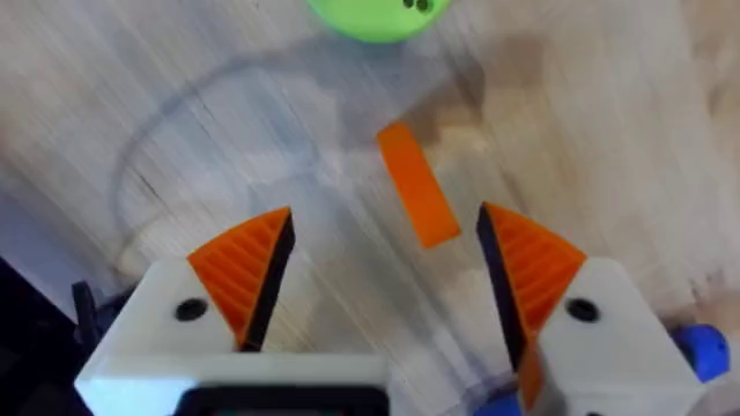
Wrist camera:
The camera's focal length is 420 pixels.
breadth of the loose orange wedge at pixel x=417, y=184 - 0.7 inches
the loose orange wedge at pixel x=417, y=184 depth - 7.8 inches
